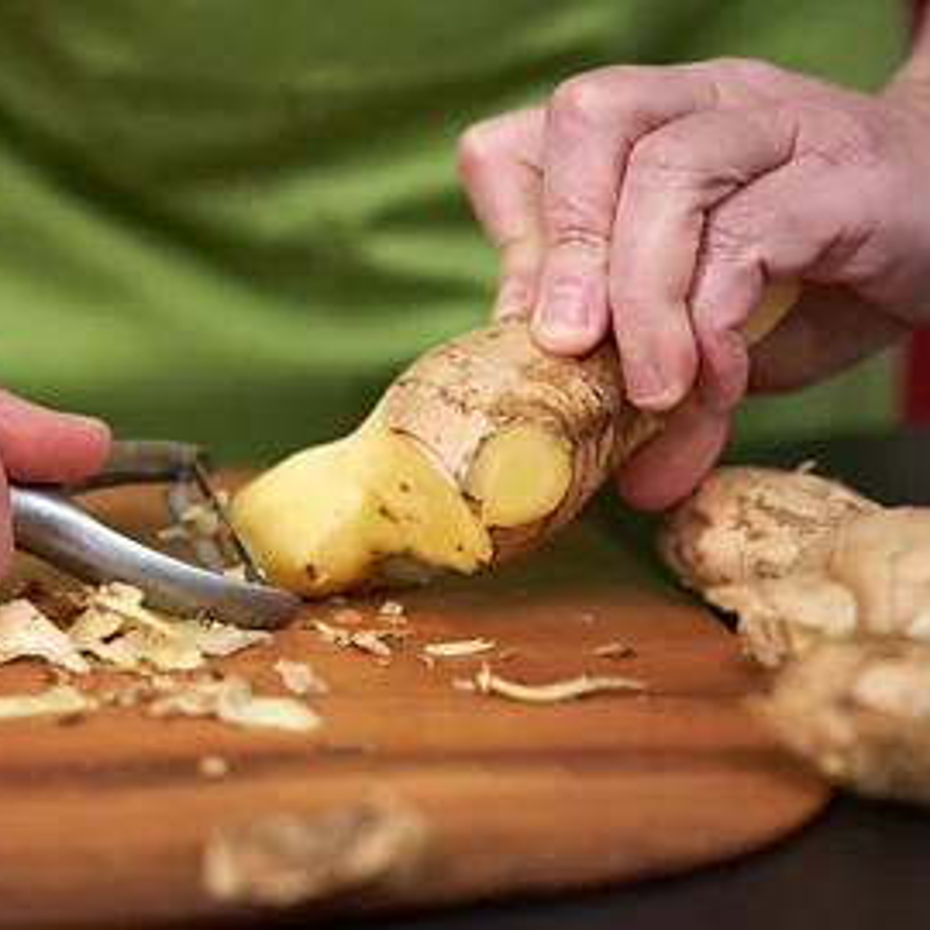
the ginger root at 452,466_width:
3.9cm.
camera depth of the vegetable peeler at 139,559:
55.4cm.
